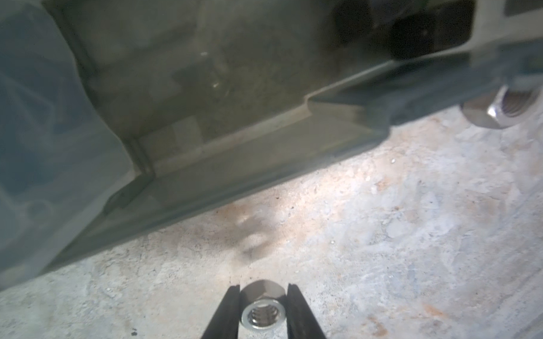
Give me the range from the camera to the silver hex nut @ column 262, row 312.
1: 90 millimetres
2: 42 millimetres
1
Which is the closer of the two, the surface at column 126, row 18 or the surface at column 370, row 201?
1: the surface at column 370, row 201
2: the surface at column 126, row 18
2
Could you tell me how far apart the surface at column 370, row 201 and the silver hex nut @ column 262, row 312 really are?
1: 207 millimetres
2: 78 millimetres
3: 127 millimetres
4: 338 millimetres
2
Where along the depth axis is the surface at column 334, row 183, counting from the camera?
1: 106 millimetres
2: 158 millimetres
1
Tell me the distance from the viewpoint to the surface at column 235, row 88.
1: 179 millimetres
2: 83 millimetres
2
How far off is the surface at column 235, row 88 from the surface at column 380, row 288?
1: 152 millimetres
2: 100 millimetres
1
